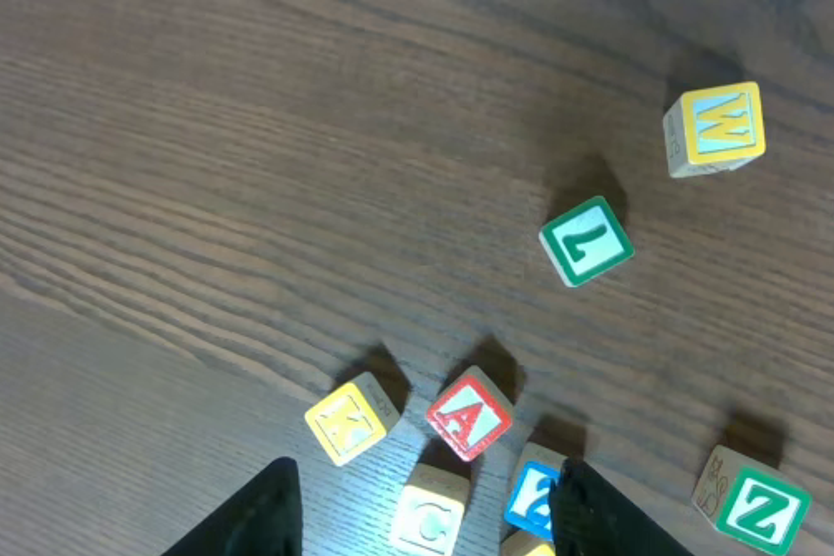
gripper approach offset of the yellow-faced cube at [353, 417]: 12.9 centimetres.
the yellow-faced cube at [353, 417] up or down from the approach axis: Down.
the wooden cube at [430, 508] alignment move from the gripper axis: Right 0.4 centimetres and down 12.0 centimetres.
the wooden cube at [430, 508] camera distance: 24.4 centimetres.
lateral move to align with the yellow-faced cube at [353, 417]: Left 3.1 centimetres.
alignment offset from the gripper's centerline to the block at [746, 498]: Right 13.5 centimetres and down 9.9 centimetres.
